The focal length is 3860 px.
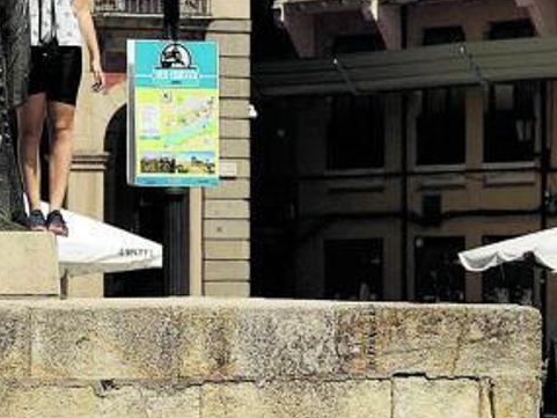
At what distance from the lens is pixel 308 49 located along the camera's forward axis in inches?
2463

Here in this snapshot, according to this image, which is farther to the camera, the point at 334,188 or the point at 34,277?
the point at 334,188

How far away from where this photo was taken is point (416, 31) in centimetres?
6111

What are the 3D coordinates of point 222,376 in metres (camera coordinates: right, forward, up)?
(-0.22, 15.36, -0.67)

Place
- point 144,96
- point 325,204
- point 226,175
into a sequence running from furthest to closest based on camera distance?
point 325,204 > point 226,175 > point 144,96

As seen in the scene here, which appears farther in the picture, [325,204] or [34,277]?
[325,204]

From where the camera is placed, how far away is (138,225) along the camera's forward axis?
56.9 m

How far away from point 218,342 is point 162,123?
454 inches

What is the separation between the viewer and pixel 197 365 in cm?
1529

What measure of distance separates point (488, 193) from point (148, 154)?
33456mm

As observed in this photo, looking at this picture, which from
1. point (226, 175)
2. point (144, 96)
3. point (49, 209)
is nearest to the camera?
point (49, 209)

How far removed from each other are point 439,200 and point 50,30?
42680 millimetres

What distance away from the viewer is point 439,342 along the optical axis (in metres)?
15.8

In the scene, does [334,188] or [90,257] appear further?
[334,188]

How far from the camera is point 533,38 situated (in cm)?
5799

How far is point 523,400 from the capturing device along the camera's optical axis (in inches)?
633

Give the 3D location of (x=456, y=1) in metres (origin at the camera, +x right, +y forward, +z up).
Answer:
(2.78, 60.27, 3.23)

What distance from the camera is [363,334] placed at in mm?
15642

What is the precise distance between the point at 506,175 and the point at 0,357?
44858mm

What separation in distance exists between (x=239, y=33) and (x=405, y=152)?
26.6 feet

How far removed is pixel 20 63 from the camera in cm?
1736

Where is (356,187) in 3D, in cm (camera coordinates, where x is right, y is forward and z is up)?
(125, 6217, 35)

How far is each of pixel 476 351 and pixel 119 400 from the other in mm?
1620
